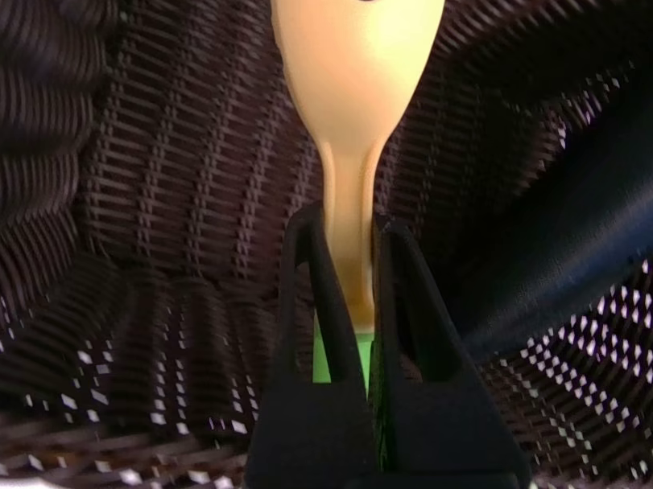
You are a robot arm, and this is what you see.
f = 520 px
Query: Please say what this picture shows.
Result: It shows a pale yellow-orange utensil between two dark gripper fingers, in front of a dark brown woven surface.
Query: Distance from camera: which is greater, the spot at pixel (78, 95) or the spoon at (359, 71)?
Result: The spot at pixel (78, 95).
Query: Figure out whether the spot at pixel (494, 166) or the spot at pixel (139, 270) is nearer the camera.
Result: The spot at pixel (139, 270).
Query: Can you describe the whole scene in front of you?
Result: My dark gripper fingers are around the neck of a utensil with a pale yellow-orange head and a bit of green below it. Behind it is a dark brown woven surface that looks like the inside of a basket, with light coming through gaps in the weave. A thick, dark, rounded object slants in from the right.
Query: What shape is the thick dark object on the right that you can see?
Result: Long and rounded, like a cylinder
